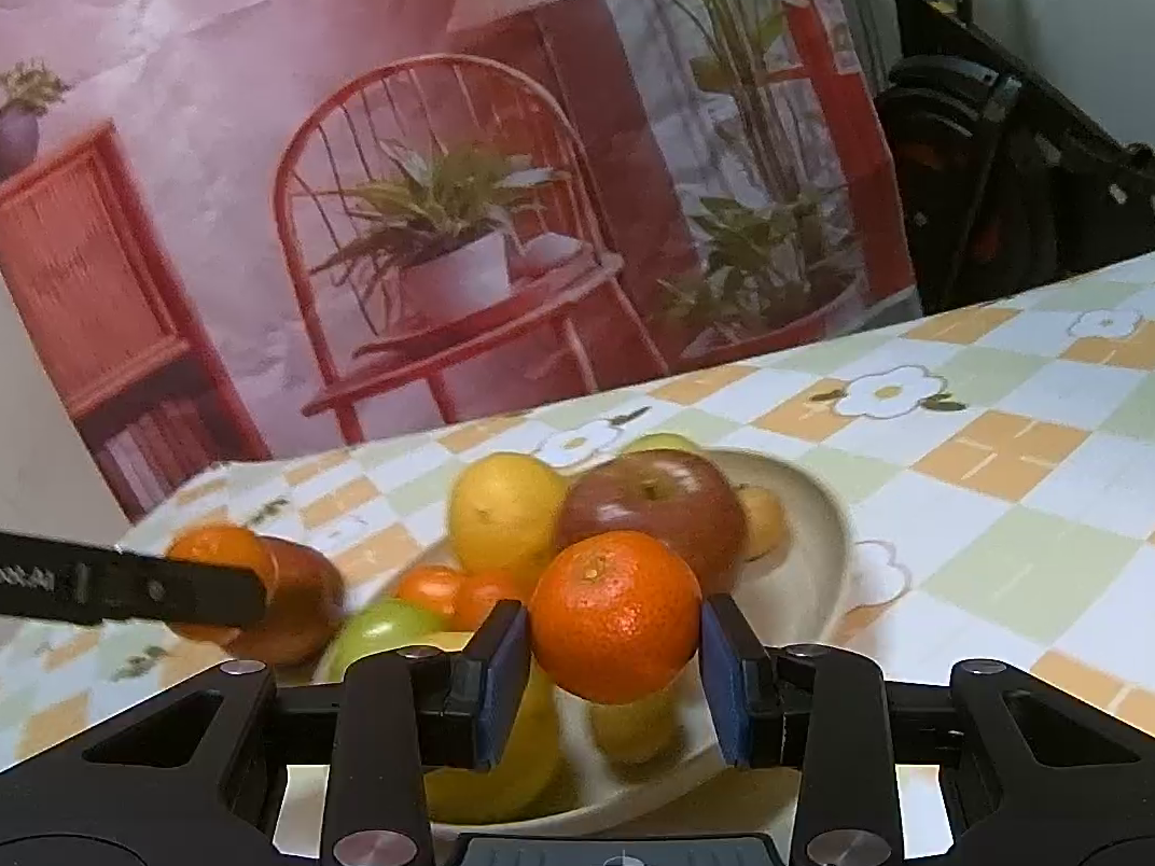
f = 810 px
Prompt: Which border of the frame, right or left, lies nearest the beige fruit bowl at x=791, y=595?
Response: right

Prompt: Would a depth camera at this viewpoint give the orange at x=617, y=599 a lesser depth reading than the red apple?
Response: yes

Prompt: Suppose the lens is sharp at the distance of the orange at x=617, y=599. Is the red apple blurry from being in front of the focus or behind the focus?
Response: behind the focus

